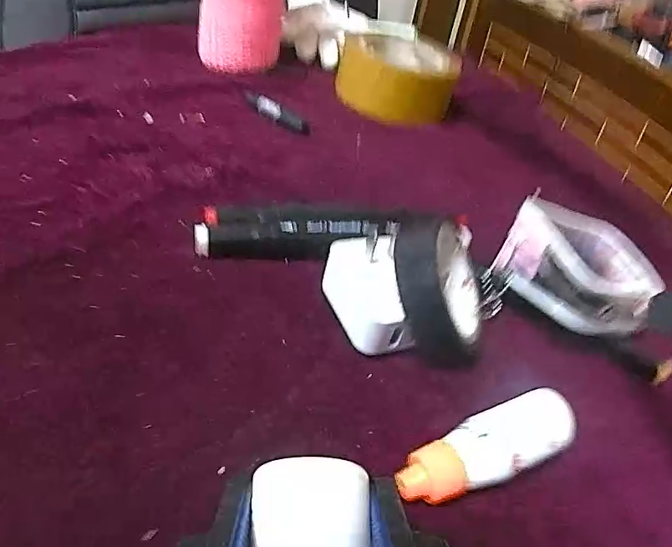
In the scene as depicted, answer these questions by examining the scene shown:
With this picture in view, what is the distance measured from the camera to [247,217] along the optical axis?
0.26 meters

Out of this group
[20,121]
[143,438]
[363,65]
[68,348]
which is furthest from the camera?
[363,65]

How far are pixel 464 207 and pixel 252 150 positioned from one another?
14.8cm

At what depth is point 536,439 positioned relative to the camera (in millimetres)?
175

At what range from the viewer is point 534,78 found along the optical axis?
3.697 ft

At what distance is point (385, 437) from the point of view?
0.19 m

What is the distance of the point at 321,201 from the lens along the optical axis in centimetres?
31.1

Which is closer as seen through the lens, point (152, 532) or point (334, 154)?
point (152, 532)

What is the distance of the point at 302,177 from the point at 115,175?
119mm

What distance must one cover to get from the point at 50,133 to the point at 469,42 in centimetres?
130.3

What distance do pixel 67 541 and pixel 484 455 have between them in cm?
14.8

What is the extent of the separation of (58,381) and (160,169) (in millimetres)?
169

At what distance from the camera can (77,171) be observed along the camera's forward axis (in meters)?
0.30

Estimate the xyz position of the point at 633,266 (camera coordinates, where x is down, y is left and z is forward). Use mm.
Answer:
(-11, -176, 270)

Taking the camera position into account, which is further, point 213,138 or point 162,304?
point 213,138

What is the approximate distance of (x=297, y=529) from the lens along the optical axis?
9.4 centimetres

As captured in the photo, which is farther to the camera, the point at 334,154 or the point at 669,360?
the point at 334,154

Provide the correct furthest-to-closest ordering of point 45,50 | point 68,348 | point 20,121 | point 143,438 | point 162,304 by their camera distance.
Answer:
point 45,50
point 20,121
point 162,304
point 68,348
point 143,438

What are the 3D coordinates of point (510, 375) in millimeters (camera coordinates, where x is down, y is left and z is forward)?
(46, -83, 230)

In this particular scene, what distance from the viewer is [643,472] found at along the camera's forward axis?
0.652 feet

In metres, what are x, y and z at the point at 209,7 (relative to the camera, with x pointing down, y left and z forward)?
(-0.256, 0.113, 0.429)

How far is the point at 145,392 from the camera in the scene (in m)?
0.19

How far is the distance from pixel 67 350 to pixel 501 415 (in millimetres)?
177
